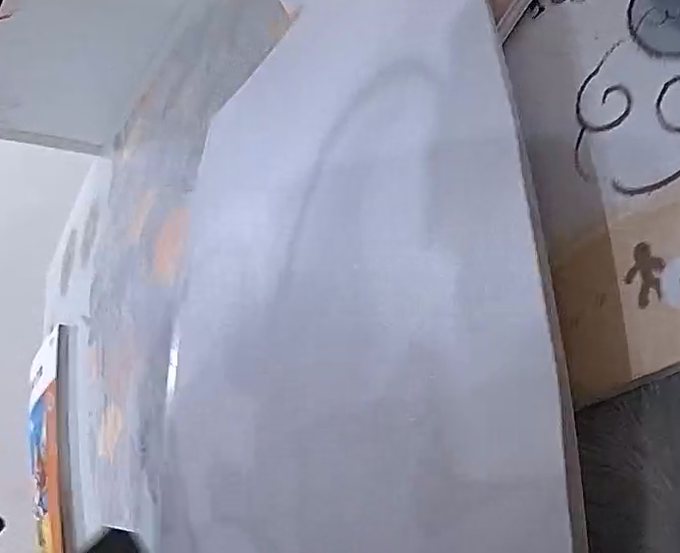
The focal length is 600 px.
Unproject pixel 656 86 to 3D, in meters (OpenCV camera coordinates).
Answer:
(0.060, -0.042, 0.106)

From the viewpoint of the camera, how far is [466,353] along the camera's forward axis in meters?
0.129

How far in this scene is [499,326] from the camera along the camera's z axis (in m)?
0.123

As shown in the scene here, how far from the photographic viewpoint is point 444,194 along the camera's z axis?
145mm

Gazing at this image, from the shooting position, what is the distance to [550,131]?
0.129 metres

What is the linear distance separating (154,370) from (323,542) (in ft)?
0.635

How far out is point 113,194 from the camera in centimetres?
51.7

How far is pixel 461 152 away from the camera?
0.470ft

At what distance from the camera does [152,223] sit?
375 millimetres

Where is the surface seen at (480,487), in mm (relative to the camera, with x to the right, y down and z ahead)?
(29, 44, 117)

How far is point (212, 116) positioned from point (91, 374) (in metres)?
0.238

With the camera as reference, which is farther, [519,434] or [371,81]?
[371,81]

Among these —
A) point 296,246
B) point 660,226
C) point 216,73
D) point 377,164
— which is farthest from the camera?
point 216,73

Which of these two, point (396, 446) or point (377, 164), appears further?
point (377, 164)

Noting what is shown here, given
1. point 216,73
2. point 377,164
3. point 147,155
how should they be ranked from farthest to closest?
point 147,155 → point 216,73 → point 377,164

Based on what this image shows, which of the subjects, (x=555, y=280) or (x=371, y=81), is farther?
(x=371, y=81)

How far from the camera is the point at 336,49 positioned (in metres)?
0.211

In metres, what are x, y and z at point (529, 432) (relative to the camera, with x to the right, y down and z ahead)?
(0.037, 0.030, 0.110)

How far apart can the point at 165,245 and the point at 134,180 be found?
13.4cm

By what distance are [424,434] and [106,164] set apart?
55.7 centimetres

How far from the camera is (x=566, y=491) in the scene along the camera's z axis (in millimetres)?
100

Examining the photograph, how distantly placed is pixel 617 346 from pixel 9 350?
175.8 centimetres
